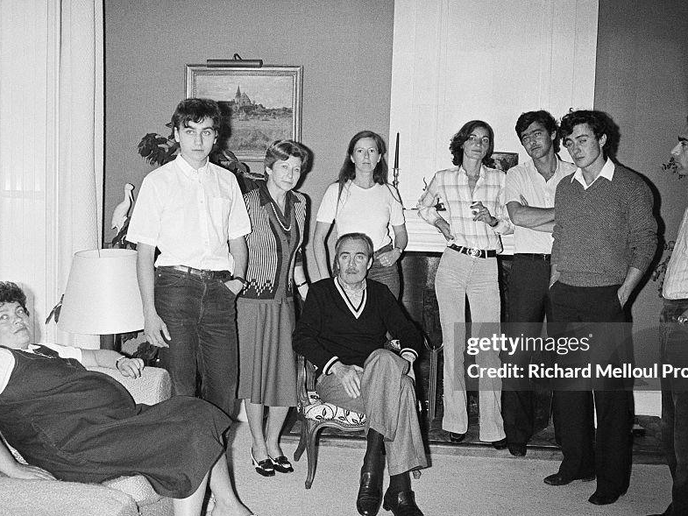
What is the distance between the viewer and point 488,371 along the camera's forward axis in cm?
381

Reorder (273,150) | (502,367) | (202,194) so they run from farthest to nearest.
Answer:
(502,367) > (273,150) > (202,194)

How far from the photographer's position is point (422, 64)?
4396mm

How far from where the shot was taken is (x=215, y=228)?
2.84 metres

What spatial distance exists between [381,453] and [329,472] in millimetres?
534

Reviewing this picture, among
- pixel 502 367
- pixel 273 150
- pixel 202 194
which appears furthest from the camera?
pixel 502 367

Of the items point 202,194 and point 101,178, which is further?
point 101,178

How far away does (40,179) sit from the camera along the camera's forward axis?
354 cm

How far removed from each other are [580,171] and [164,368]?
1955 mm

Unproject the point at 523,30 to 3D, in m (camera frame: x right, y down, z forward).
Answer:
(1.10, -1.40, 4.34)

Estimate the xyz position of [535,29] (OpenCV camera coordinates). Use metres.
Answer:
(1.17, -1.40, 4.34)

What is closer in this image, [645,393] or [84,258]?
[84,258]

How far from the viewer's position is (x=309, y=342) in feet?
10.5

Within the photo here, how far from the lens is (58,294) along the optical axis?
3.74 meters

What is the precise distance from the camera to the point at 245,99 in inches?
176

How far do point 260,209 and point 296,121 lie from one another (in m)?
1.31

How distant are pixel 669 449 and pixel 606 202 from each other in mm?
1034

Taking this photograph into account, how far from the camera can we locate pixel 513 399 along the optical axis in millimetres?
3746

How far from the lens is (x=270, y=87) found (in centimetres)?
446

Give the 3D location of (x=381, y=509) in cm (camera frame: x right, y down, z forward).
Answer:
(16, 107, 304)

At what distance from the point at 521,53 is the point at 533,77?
16 centimetres

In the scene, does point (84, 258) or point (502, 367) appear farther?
point (502, 367)

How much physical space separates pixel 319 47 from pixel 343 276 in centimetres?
186
